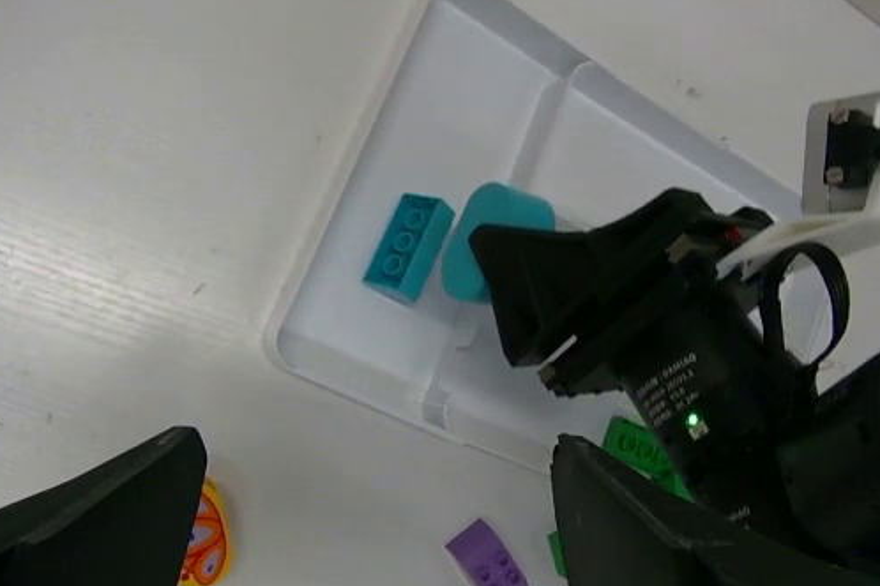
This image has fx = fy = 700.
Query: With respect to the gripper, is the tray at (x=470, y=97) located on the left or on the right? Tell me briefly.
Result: In this image, the tray at (x=470, y=97) sits on the gripper's right.
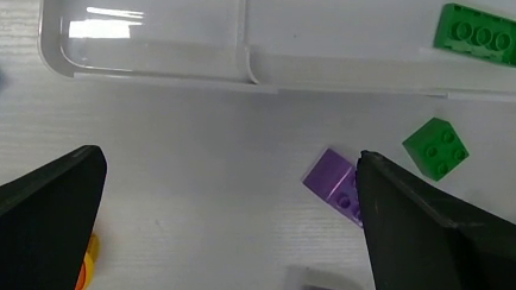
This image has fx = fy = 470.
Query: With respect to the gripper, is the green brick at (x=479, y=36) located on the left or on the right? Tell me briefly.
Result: In this image, the green brick at (x=479, y=36) sits on the gripper's right.
